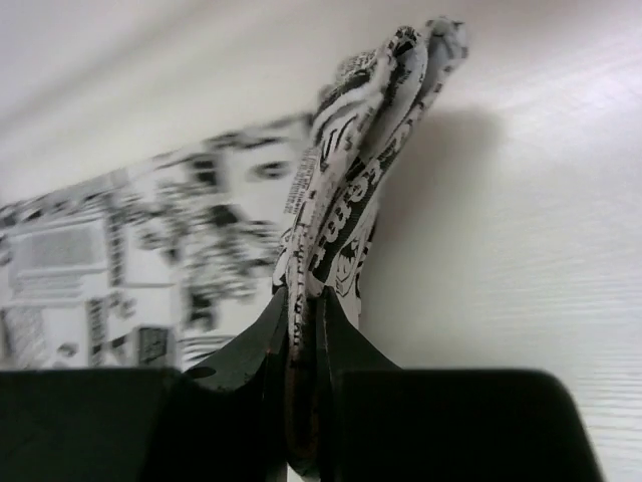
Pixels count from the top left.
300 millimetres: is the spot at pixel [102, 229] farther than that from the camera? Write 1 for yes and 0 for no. 1
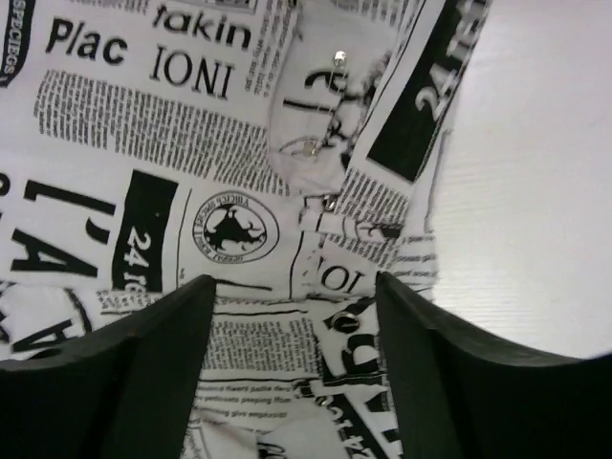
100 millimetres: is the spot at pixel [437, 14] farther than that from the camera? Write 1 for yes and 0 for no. 1
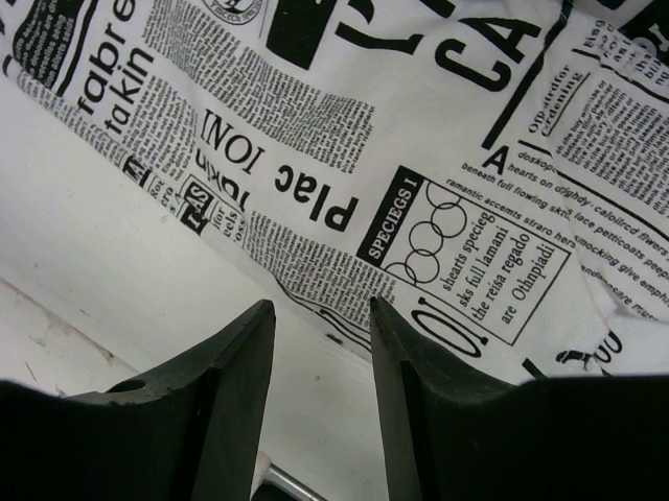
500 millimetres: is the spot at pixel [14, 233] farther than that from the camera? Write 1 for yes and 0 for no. 0
